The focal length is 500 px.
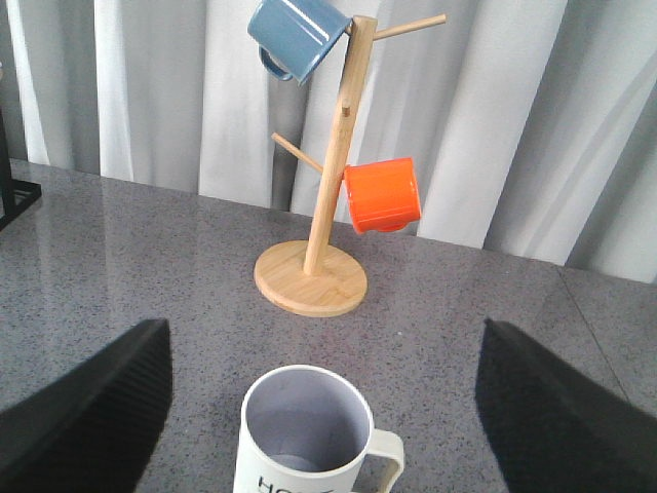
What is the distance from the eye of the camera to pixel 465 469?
1.369 ft

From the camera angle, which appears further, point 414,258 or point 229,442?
point 414,258

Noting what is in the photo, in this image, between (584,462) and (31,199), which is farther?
(31,199)

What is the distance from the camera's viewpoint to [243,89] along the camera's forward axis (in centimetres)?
63.3

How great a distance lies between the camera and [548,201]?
67.7 centimetres

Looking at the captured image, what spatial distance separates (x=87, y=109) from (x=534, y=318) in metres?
0.640

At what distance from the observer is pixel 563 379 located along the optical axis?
0.289 ft

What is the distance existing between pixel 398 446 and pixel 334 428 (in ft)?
0.179

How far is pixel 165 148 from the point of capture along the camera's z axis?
71.0cm

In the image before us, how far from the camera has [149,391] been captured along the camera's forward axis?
10.3 cm

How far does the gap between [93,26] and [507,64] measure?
502mm

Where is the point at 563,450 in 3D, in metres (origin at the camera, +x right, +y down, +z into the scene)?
(0.038, 0.035, 0.082)

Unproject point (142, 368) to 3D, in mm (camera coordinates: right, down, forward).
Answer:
(-35, 26, 99)

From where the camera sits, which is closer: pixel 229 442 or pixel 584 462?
pixel 584 462

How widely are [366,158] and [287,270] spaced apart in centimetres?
19.3

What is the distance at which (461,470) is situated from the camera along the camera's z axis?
416mm

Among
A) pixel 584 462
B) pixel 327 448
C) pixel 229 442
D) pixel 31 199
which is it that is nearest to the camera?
pixel 584 462

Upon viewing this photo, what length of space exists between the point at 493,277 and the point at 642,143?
0.251m

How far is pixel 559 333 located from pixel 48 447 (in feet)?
2.027

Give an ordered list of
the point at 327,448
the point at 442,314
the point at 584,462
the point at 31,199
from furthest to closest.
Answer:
the point at 31,199, the point at 442,314, the point at 327,448, the point at 584,462

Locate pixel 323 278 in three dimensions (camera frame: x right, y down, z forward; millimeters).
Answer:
(-1, 51, 582)

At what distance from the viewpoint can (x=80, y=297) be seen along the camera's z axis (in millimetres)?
505

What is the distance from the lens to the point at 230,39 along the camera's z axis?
60.8 centimetres
